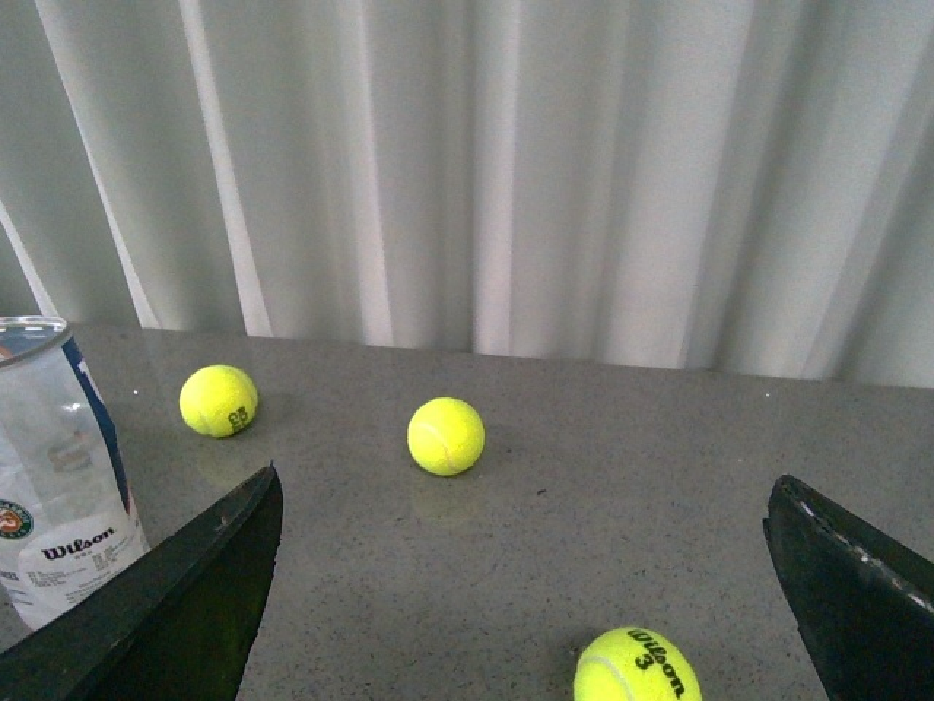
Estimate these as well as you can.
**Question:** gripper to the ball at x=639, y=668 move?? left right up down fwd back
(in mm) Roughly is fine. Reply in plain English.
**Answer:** The arm brings its fingertips to the ball at x=639, y=668 by translating the gripper 81 millimeters right, 220 millimeters down and 103 millimeters forward.

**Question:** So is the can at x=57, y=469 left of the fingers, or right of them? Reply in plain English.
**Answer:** The side of the gripper that the can at x=57, y=469 is on is the left.

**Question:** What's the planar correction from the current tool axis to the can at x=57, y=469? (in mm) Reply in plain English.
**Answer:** To center the can at x=57, y=469 on the tool axis, the gripper moves 214 millimeters left and 124 millimeters down.

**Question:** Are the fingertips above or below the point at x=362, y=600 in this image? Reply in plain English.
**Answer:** In the image, the fingertips are above the point at x=362, y=600.

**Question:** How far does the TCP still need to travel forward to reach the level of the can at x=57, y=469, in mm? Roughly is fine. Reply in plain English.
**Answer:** The fingertips would draw level with the can at x=57, y=469 after a forward move of 145 millimeters.

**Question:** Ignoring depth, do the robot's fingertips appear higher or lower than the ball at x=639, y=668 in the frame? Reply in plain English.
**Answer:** In the frame, the robot's fingertips appear higher than the ball at x=639, y=668.

